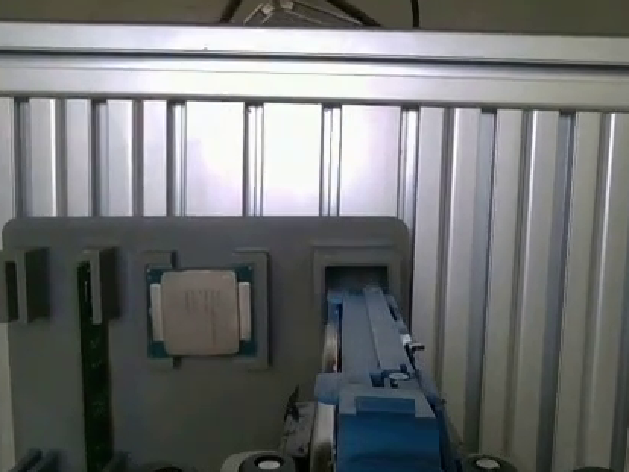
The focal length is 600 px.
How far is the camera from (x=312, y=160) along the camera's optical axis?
0.30 m

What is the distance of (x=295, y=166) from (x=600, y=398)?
0.20 m

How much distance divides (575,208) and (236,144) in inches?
6.92

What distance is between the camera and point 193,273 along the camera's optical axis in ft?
0.94

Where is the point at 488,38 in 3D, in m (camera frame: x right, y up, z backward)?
(0.087, 0.099, -0.300)

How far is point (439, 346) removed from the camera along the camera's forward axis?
311 millimetres

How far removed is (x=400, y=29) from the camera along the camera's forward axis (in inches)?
11.86

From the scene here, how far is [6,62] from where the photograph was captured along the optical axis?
30.2cm

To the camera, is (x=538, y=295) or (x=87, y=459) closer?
(x=87, y=459)

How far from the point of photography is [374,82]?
0.30 meters

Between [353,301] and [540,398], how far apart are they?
0.15 m

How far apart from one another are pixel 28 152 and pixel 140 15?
34.95 inches

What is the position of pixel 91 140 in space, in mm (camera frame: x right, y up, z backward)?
(-112, 48, -304)

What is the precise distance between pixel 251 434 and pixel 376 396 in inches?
7.92

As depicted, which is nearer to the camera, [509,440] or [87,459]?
[87,459]

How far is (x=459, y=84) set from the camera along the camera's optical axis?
30.2 cm

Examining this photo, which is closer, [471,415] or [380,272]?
[380,272]

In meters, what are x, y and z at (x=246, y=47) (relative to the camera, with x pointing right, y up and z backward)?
(-0.034, 0.094, -0.301)

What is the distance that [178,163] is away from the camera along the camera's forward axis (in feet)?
1.00

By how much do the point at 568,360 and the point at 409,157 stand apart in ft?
0.44

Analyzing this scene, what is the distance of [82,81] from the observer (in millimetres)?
301
